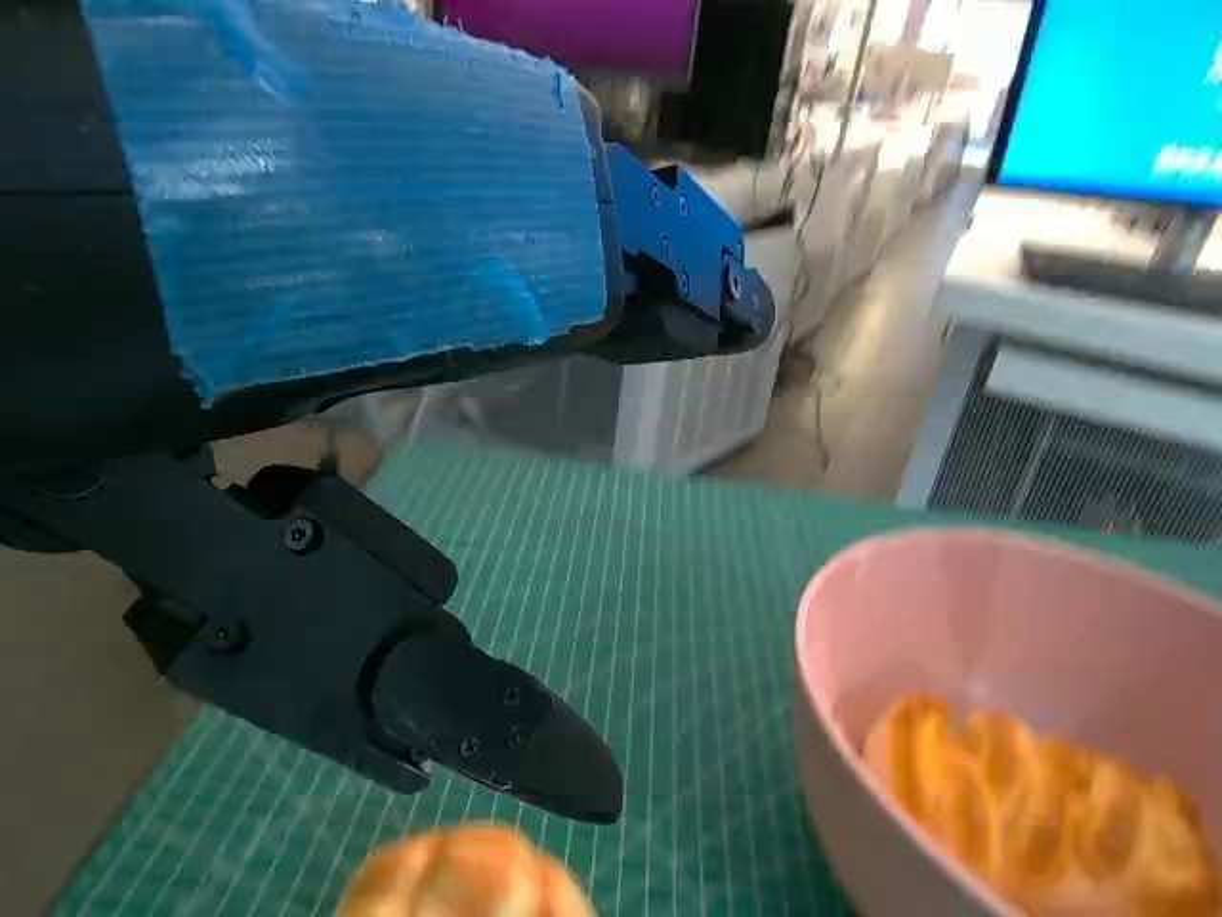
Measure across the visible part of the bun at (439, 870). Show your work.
Actual size ≈ 6.1 cm
Edge pixels: (356, 870), (568, 870)
Size in pixels = 568 - 356 = 212 px
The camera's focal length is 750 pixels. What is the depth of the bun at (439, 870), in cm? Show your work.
Depth = focal length · actual size / size in pixels = 750 · 6.1 / 212 = 21.6 cm
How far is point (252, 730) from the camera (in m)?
0.288
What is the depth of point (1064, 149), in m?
1.015
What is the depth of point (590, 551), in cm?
42.4
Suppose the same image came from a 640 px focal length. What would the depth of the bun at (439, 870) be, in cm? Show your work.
Depth = focal length · actual size / size in pixels = 640 · 6.1 / 212 = 18.4 cm
